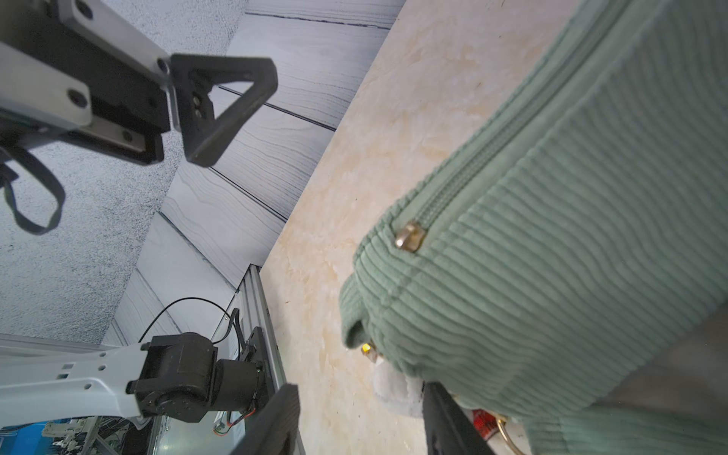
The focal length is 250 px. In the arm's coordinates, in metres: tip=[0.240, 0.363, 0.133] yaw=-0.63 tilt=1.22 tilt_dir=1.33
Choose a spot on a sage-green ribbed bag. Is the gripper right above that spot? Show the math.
Sage-green ribbed bag: at (549, 220)
Spot straight below the gripper: (495, 405)
Error right in the image ≈ 0.073 m
Error up in the image ≈ 0.034 m
Image right, in the arm's axes = (cos(yaw), sin(yaw)) = (cos(-0.63), sin(-0.63)) = (0.808, -0.589)
Image up, in the arm's axes = (-sin(yaw), cos(yaw)) = (0.589, 0.808)
Move = error right · image right + error up · image up = 0.073 · (0.808, -0.589) + 0.034 · (0.589, 0.808) = (0.079, -0.016) m
Target = tip + move = (0.240, 0.363) + (0.079, -0.016) = (0.319, 0.347) m
Length of the move = √(0.079² + (-0.016)²) = 0.081 m
Lined up (within 0.02 m)? 0.081 ≥ 0.02, so no
